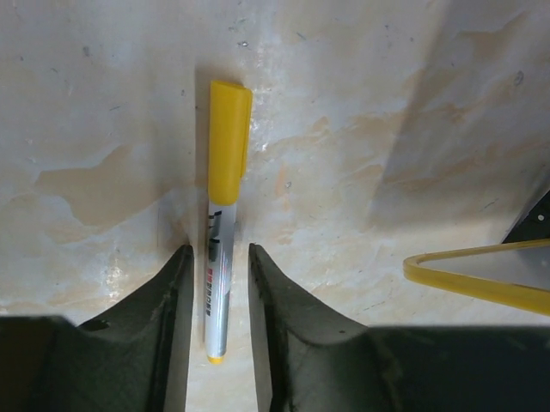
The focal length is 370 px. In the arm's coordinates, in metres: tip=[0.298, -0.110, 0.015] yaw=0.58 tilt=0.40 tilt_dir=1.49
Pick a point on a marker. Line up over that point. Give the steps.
Marker: at (231, 98)
Spot straight below the gripper: (220, 254)
Offset right in the image ≈ 0.002 m
Offset up in the image ≈ 0.063 m
Image right, in the arm's axes = (cos(yaw), sin(yaw)) = (cos(0.58), sin(0.58)) = (0.836, 0.548)
Image up, in the arm's axes = (-sin(yaw), cos(yaw)) = (-0.548, 0.836)
Move = offset right × image right + offset up × image up = 0.002 × (0.836, 0.548) + 0.063 × (-0.548, 0.836) = (-0.033, 0.054) m
Goal = tip + move = (0.298, -0.110) + (-0.033, 0.054) = (0.265, -0.056) m
Length of the move = √((-0.033)² + 0.054²) = 0.063 m
Already lined up (within 0.02 m)? 0.063 ≥ 0.02, so no
